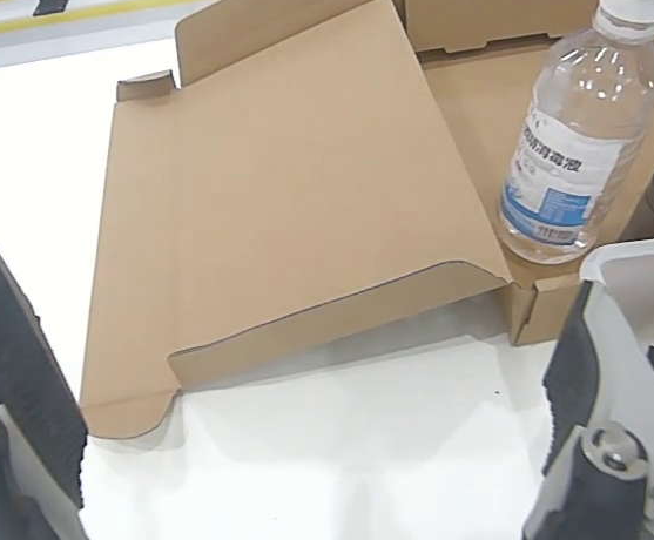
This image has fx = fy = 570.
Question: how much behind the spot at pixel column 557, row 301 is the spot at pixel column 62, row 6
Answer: roughly 1950 millimetres

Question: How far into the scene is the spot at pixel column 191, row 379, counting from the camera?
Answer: roughly 334 millimetres

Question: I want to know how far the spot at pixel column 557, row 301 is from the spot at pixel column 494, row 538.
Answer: roughly 129 millimetres

